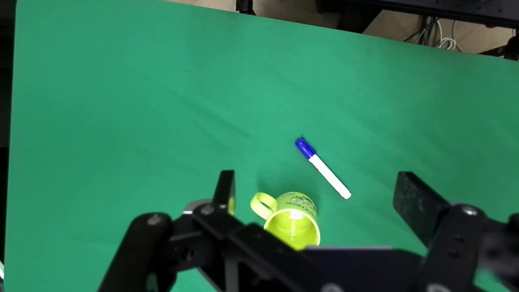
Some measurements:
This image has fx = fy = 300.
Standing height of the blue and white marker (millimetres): 19
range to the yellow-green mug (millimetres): 534
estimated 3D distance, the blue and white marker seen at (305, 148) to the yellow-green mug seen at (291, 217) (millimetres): 130
